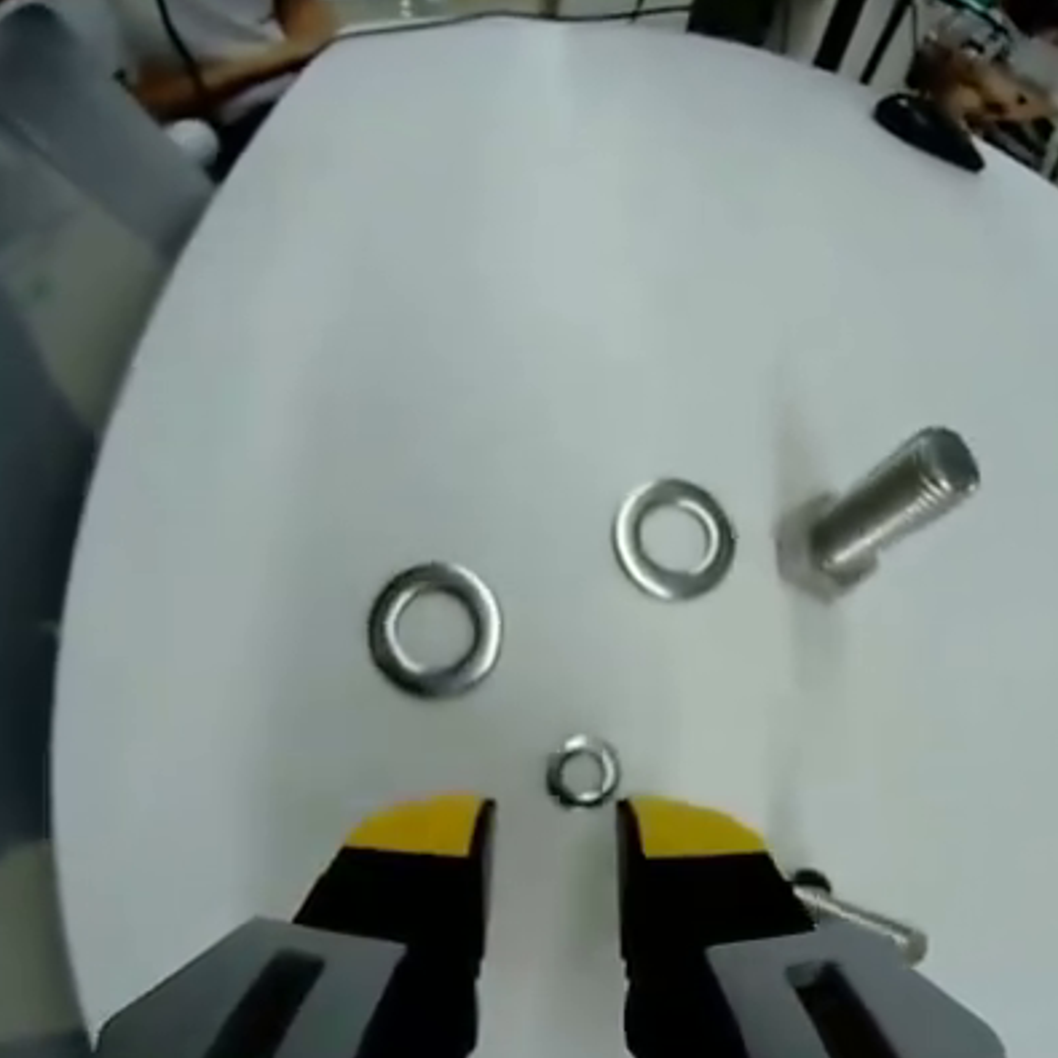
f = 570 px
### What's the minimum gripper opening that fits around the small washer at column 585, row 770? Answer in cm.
Just about 1.9 cm.

